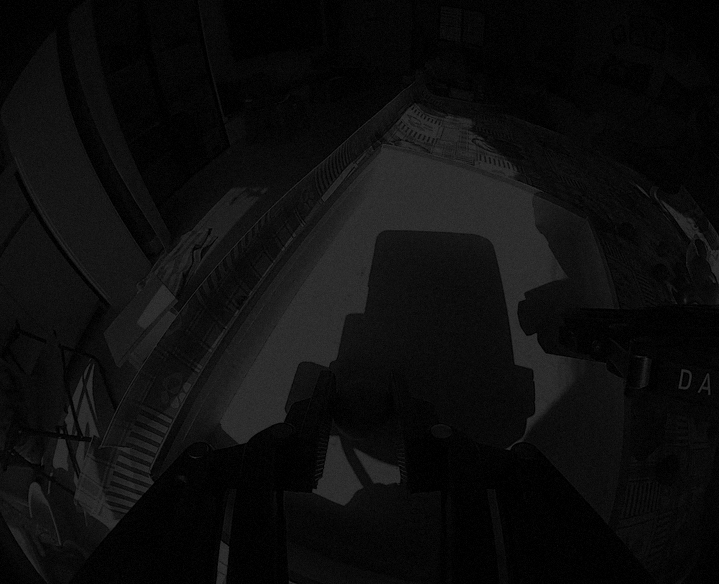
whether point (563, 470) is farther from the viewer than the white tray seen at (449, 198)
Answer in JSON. {"estimate": false}
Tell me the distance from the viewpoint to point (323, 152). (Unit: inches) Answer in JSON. {"estimate_in": 59.7}
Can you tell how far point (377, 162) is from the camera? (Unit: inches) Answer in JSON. {"estimate_in": 8.4}
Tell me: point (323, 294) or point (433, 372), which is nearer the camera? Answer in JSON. {"estimate": "point (433, 372)"}
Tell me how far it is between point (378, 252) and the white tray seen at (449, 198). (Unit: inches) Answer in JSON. {"estimate_in": 3.8}
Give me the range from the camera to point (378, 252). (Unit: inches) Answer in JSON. {"estimate_in": 7.3}
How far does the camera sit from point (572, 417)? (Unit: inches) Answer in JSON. {"estimate_in": 4.6}
